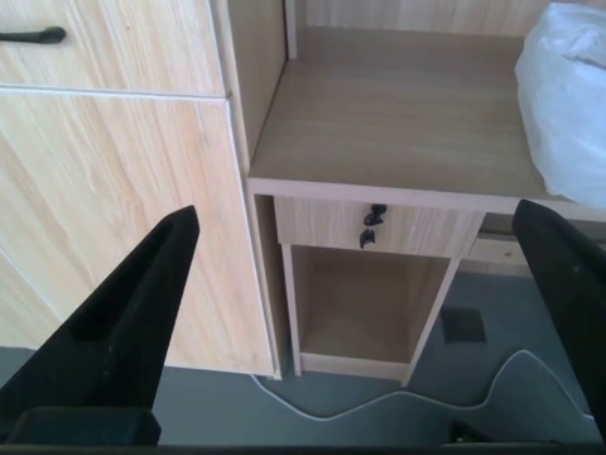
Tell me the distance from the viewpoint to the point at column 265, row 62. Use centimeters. about 53.4 cm
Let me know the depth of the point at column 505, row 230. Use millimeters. about 562 mm
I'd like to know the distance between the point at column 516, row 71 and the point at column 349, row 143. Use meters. about 0.221 m
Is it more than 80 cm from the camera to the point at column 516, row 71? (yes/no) no
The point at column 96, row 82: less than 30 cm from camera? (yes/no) no
